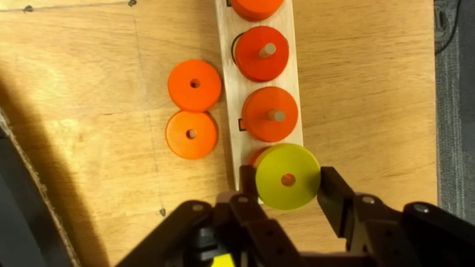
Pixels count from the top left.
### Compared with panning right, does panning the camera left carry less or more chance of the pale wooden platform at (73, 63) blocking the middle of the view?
more

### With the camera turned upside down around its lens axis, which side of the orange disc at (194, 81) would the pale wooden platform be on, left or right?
right

